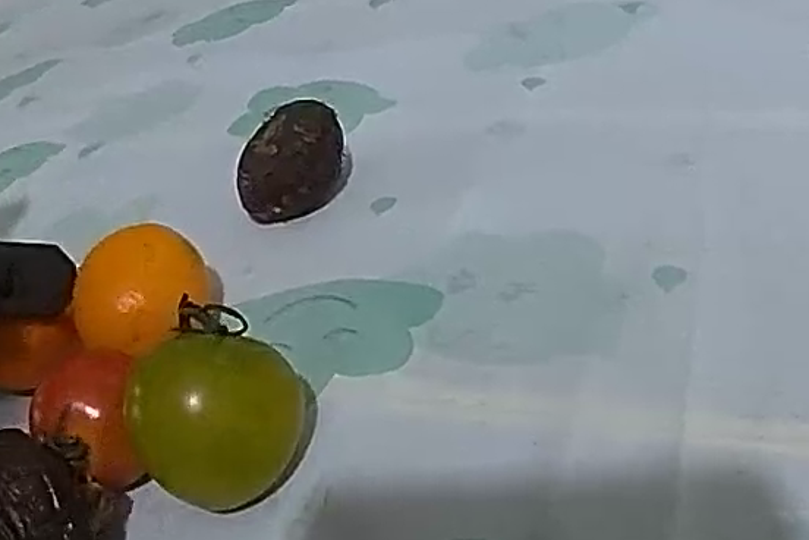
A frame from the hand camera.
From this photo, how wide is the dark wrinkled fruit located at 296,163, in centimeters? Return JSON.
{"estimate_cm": 3.2}
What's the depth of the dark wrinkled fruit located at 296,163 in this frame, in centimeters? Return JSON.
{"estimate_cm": 24.7}
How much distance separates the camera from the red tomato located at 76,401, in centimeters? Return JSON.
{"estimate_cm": 19.0}
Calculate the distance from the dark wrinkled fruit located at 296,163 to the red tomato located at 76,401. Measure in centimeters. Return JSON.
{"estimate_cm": 9.5}
